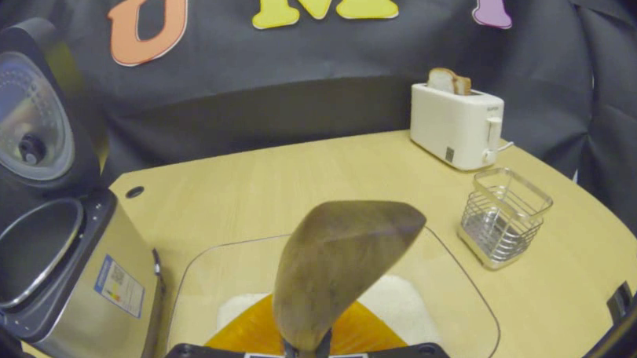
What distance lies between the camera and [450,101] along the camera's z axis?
0.443m

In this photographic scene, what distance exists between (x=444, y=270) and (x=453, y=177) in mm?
263

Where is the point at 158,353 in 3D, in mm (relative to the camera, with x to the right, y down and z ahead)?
(-171, 212, 173)

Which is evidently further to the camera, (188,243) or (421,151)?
(421,151)

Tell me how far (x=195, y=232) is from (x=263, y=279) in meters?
0.161

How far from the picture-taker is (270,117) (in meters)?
0.644

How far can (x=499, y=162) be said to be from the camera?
0.513 metres

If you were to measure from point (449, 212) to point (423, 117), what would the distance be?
28.2 centimetres

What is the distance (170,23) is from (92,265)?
685 millimetres

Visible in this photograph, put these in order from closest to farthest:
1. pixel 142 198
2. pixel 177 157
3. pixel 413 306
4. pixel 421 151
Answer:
pixel 413 306, pixel 142 198, pixel 421 151, pixel 177 157

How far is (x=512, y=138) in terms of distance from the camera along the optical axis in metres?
0.670

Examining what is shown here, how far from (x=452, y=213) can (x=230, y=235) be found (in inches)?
13.70

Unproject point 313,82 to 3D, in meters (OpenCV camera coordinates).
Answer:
(-0.008, -0.267, 0.593)

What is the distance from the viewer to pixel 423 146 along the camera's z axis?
583 millimetres

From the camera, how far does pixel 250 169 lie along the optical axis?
562 millimetres

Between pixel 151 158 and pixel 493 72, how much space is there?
1.080 m

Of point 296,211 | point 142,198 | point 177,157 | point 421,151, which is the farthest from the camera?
point 177,157

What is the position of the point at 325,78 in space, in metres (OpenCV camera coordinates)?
(0.021, -0.278, 0.587)

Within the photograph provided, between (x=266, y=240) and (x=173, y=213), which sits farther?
(x=173, y=213)

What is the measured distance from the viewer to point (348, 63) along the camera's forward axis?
1.867ft

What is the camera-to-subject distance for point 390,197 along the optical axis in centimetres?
43.1

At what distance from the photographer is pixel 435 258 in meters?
0.297

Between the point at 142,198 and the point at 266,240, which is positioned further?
the point at 142,198
